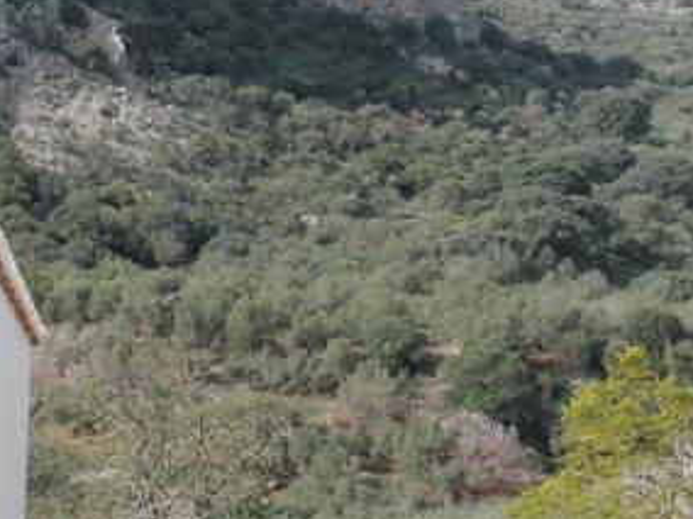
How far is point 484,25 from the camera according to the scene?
240ft

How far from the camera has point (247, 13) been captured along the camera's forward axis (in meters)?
66.2

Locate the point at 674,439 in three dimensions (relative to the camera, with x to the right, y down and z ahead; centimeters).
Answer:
(468, 259, 2832)

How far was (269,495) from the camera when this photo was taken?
39.0m

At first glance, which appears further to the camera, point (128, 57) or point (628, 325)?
point (128, 57)

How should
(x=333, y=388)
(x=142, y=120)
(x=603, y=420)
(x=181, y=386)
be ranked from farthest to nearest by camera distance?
(x=142, y=120), (x=333, y=388), (x=181, y=386), (x=603, y=420)

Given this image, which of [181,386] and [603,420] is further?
[181,386]

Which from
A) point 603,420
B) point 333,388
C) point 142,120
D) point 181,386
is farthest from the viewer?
point 142,120

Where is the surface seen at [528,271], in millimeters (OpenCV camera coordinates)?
(4974, 344, 54466)

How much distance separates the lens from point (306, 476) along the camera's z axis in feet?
134

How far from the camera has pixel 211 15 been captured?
6420cm

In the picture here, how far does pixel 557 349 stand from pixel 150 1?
2229 centimetres

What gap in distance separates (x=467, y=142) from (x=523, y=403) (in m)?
20.3

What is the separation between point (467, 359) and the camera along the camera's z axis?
45.3 m

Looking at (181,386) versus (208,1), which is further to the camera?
(208,1)

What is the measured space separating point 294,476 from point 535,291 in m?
12.2

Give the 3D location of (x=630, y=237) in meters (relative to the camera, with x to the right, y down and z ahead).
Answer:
(8.14, -0.61, 56.72)

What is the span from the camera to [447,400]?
45.0 metres

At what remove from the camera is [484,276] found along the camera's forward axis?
5261 cm

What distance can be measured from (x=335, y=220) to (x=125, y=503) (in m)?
29.5

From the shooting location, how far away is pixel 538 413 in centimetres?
4508

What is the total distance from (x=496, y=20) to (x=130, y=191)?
27101mm

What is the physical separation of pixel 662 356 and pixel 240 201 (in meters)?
15.0
